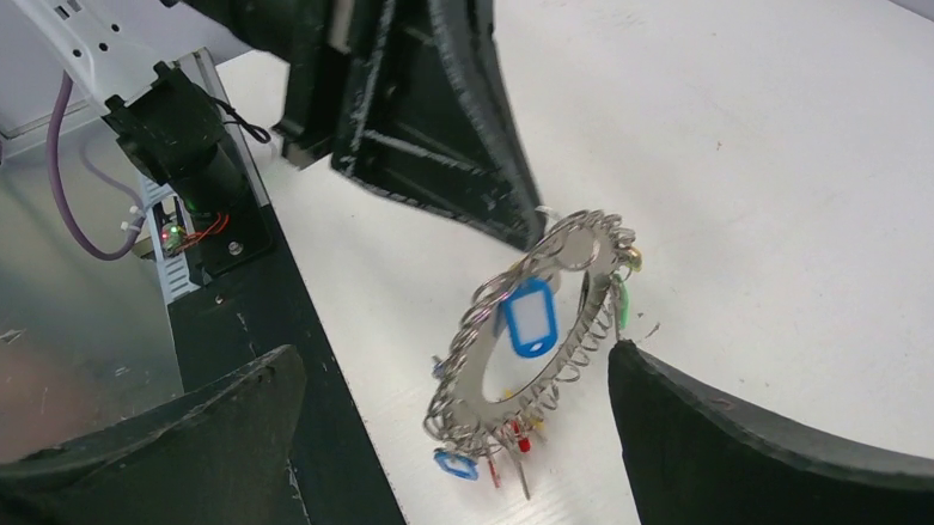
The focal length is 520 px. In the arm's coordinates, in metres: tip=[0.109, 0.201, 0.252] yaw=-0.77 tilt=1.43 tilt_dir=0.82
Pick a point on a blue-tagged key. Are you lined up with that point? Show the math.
Blue-tagged key: pixel (530, 313)
Where the gripper would land, going straight down: (511, 499)
Offset right in the picture ≈ 0.023 m
Offset up in the picture ≈ 0.042 m
Picture right, in the arm's axes = (cos(yaw), sin(yaw)) = (cos(-0.77), sin(-0.77)) = (0.718, -0.696)
Picture up, in the arm's axes = (-sin(yaw), cos(yaw)) = (0.696, 0.718)
Move = offset right · picture right + offset up · picture up = 0.023 · (0.718, -0.696) + 0.042 · (0.696, 0.718) = (0.046, 0.014) m
Target = tip + move = (0.109, 0.201) + (0.046, 0.014) = (0.155, 0.215) m
Length of the move = √(0.046² + 0.014²) = 0.048 m
Lined up (within 0.02 m)? 0.048 ≥ 0.02, so no
